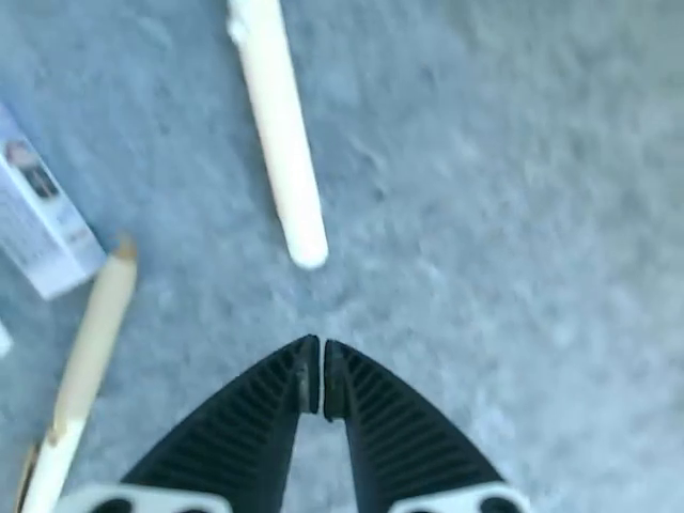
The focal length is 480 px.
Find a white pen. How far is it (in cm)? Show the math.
Pixel: (280, 138)
Opposite edges: (259, 137), (304, 127)
Size in the image = sqrt((304 - 259)^2 + (137 - 127)^2) = 46 px
Actual size ≈ 1.2 cm
Distance = focal length * actual size / size in the image = 480 * 1.2 / 46 = 12.5 cm
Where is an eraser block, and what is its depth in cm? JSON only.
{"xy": [39, 230], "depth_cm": 13.0}
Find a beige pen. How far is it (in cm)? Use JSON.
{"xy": [92, 343], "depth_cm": 15.0}
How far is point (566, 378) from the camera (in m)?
0.163
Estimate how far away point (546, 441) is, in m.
0.171
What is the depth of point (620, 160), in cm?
13.8
